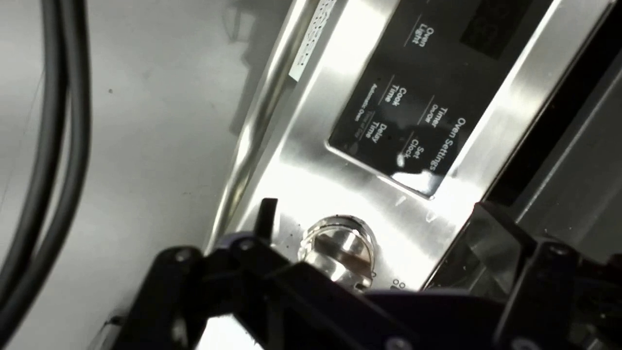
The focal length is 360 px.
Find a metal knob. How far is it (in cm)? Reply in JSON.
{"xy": [340, 245], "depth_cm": 22.5}
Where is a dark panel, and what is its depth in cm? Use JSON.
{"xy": [404, 97], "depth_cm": 22.0}
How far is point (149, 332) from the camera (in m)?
0.080
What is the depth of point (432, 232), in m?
0.237
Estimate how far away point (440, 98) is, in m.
0.219
